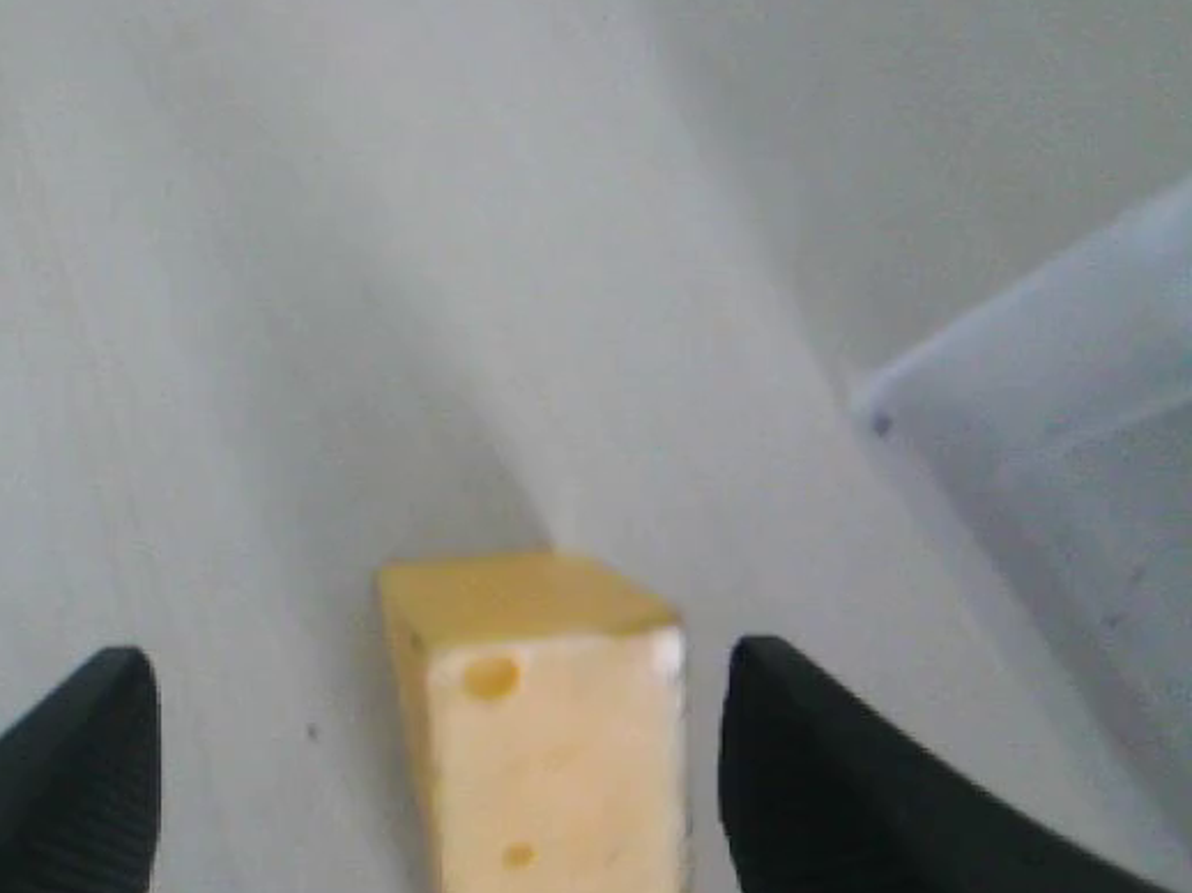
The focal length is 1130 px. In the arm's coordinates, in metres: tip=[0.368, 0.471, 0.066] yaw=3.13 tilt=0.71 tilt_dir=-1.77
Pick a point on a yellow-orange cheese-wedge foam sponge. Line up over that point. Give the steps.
Yellow-orange cheese-wedge foam sponge: at (560, 832)
Going straight down, the gripper lands at: (380, 745)
Gap right in the image ≈ 0.018 m
Gap up in the image ≈ -0.012 m
Image right, in the arm's axes = (cos(yaw), sin(yaw)) = (cos(3.13), sin(3.13)) = (-1.000, 0.012)
Image up, in the arm's axes = (-sin(yaw), cos(yaw)) = (-0.012, -1.000)
Move = gap right × image right + gap up × image up = 0.018 × (-1.000, 0.012) + (-0.012) × (-0.012, -1.000) = (-0.018, 0.012) m
Goal = tip + move = (0.368, 0.471) + (-0.018, 0.012) = (0.350, 0.483) m
Length of the move = √((-0.018)² + 0.012²) = 0.022 m
Lined up before moving (within 0.02 m)? 0.022 ≥ 0.02, so no
